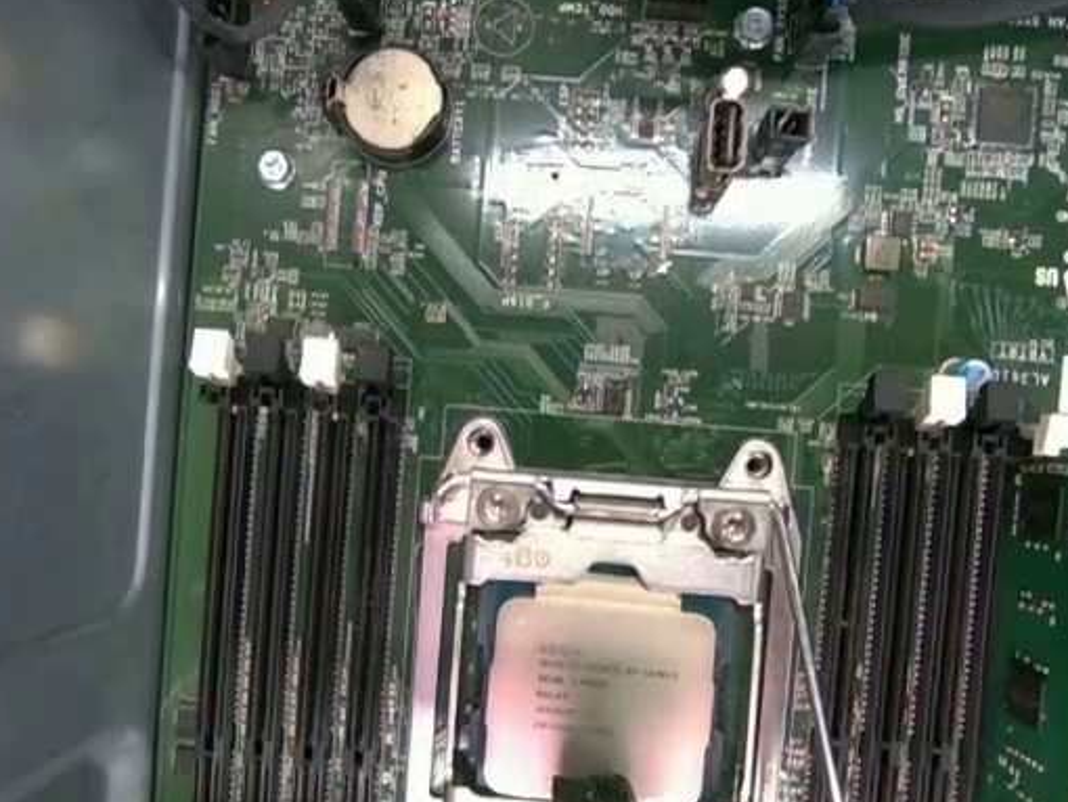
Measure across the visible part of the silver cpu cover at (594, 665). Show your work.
Real size: about 7.5 cm
Edges: (416, 654), (788, 677)
Size in pixels = sqrt((788 - 416)^2 + (677 - 654)^2) = 373 px
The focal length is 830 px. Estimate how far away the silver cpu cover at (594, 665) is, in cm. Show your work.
Depth = focal length * real size / size in pixels = 830 * 7.5 / 373 = 16.7 cm
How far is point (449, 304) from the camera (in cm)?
16.8
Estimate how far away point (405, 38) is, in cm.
16.8
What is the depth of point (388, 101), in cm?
16.2
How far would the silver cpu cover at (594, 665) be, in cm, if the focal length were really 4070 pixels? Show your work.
Depth = focal length * real size / size in pixels = 4070 * 7.5 / 373 = 81.8 cm
